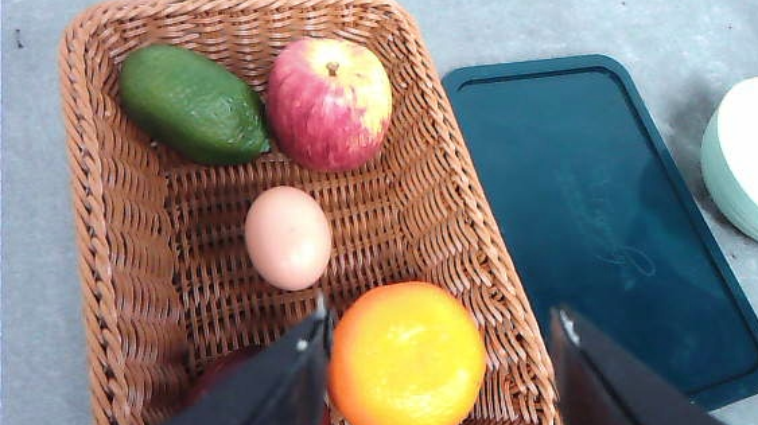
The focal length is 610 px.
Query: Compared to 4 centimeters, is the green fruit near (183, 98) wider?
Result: Yes.
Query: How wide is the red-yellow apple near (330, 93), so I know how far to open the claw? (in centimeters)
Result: 6.8 centimeters.
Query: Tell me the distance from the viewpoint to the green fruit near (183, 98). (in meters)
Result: 0.321 meters.
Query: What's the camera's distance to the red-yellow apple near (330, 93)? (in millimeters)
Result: 325 millimeters.
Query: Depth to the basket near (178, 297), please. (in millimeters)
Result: 321 millimeters.
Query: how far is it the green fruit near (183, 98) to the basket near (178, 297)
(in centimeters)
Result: 10.4 centimeters.
